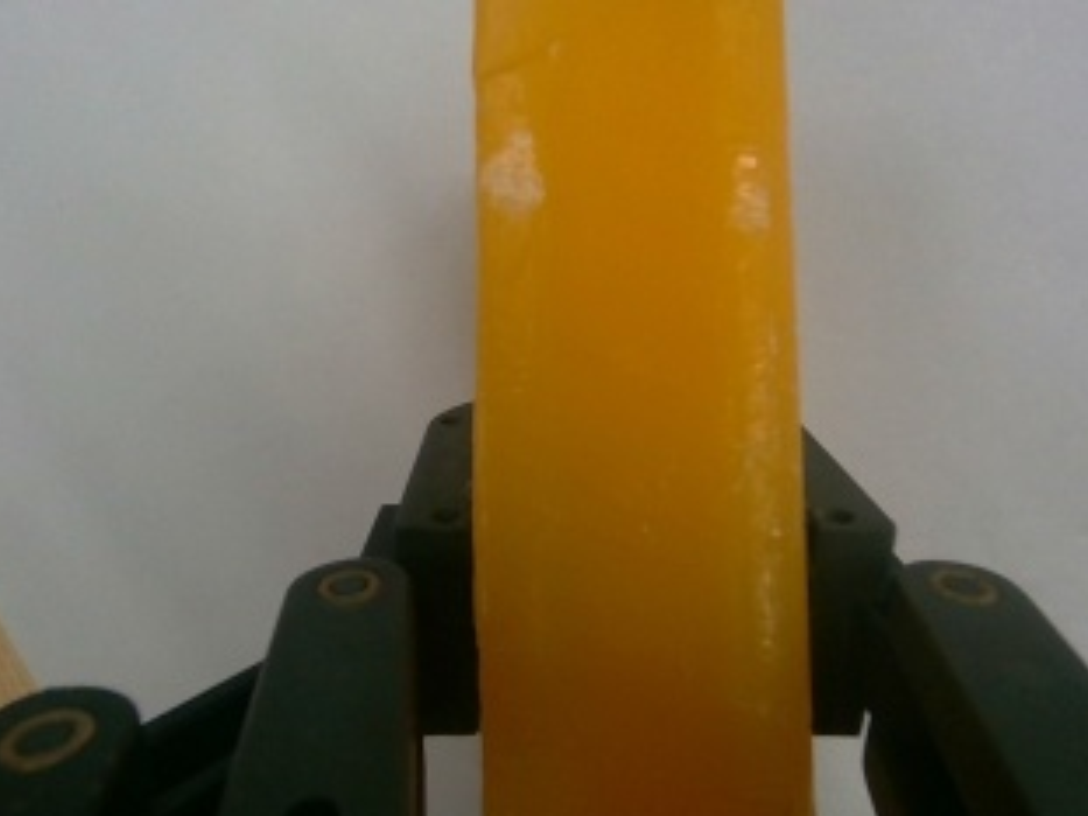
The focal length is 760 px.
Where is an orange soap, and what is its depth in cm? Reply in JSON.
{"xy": [641, 600], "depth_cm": 6.8}
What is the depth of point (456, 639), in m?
0.079
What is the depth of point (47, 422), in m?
0.137
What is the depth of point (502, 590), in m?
0.071
